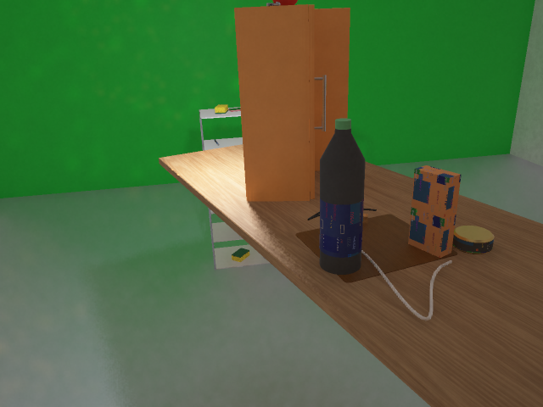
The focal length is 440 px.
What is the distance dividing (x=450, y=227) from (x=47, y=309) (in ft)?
7.413

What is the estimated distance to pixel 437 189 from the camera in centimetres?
91.3

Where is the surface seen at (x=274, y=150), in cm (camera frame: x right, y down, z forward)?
(0.8, -15.1, 125.1)

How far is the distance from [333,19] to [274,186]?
570mm

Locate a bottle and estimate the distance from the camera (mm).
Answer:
(341,202), 843 mm

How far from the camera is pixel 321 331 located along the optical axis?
215.3cm

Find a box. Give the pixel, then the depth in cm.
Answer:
[433, 209], 93.2 cm

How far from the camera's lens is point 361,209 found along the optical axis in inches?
34.09

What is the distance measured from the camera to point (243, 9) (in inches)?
44.08

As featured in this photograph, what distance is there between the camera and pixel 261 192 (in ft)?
4.271

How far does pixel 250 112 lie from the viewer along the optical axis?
121.5cm

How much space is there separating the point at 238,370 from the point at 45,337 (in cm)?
102.1

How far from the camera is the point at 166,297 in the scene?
248.4 cm

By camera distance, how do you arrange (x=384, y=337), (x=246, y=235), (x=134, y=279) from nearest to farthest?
(x=384, y=337), (x=246, y=235), (x=134, y=279)

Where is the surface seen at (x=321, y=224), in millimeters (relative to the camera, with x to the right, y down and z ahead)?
(103, 42, 891)

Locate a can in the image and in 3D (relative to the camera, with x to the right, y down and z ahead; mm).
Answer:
[473,239], at (439, 78, 953)

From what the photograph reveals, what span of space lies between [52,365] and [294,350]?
111.3 centimetres

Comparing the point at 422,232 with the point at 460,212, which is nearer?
the point at 422,232

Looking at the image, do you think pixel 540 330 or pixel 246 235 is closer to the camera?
pixel 540 330

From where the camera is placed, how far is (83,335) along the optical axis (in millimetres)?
2194
